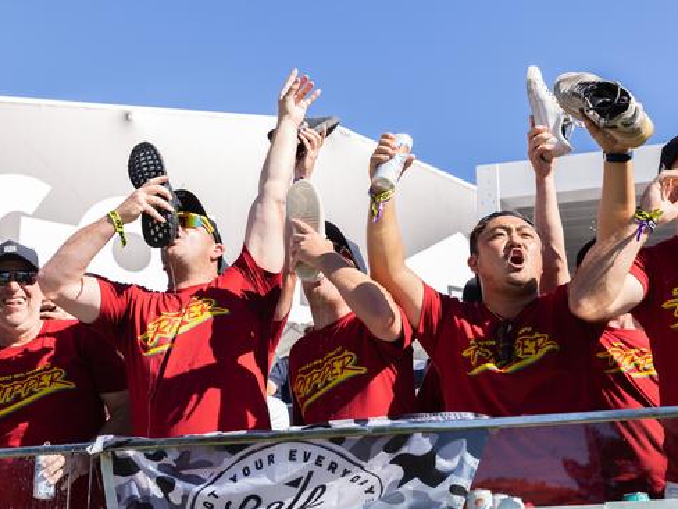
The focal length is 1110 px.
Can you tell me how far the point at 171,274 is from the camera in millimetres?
4238

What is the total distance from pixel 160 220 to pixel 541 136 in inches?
56.2

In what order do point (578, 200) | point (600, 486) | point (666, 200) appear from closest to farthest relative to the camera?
point (600, 486), point (666, 200), point (578, 200)

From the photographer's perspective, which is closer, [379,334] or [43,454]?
[43,454]

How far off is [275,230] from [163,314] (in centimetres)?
54

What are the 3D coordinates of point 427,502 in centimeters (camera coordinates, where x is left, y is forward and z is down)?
(-23, 291, 65)

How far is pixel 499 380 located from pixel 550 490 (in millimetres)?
692

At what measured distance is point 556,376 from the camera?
3430mm

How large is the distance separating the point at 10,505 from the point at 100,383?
1.11m

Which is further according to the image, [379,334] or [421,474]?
[379,334]

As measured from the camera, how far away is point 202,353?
3.82 m

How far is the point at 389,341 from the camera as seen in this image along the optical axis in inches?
148

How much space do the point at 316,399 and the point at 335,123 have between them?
4.26 ft

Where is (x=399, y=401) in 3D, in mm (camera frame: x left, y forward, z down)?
(-207, 3804, 502)

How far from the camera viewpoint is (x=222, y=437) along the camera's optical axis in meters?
3.02

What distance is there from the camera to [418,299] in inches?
145

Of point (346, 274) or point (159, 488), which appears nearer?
point (159, 488)

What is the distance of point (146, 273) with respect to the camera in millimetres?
8571

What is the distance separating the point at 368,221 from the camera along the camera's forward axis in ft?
12.3

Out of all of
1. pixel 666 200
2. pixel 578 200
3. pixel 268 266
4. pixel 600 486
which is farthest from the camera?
pixel 578 200

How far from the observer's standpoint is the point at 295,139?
432cm

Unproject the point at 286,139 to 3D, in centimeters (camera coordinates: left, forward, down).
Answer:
(20, 430, -45)

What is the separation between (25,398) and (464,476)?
200 cm
